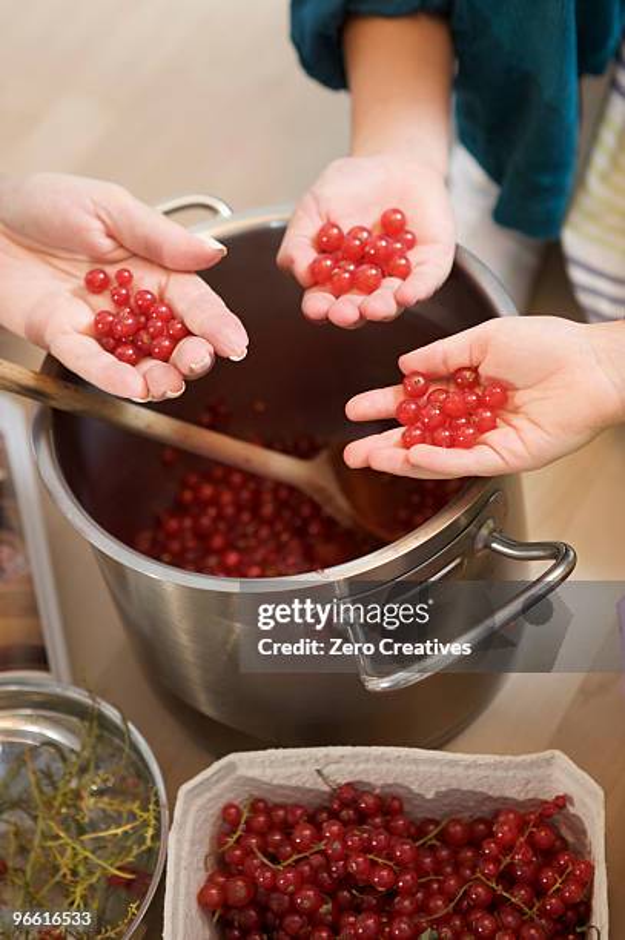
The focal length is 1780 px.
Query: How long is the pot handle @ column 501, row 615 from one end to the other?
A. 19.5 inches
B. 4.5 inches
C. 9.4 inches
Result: B
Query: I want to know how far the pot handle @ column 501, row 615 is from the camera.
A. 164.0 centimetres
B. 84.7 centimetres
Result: B
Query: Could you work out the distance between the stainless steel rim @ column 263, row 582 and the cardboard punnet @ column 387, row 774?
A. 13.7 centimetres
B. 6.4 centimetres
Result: A
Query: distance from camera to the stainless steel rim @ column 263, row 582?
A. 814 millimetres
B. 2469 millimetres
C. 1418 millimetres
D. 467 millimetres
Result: A
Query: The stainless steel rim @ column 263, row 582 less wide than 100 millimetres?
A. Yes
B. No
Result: B
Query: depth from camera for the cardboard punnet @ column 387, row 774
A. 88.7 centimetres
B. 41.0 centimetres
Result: A
